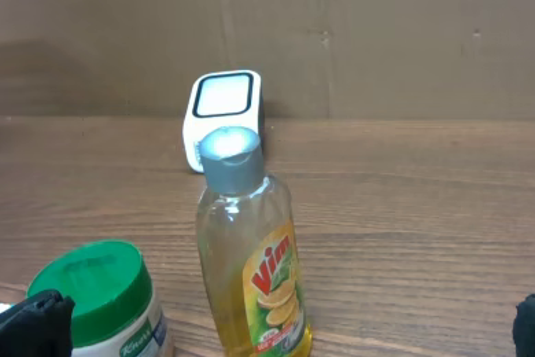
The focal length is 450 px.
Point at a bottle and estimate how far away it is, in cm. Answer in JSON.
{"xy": [247, 249], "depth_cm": 22.4}
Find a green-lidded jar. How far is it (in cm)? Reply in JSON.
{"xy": [98, 275], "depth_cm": 25.3}
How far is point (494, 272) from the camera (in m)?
0.34
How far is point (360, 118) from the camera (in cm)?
63.5
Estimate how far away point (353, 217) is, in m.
0.42
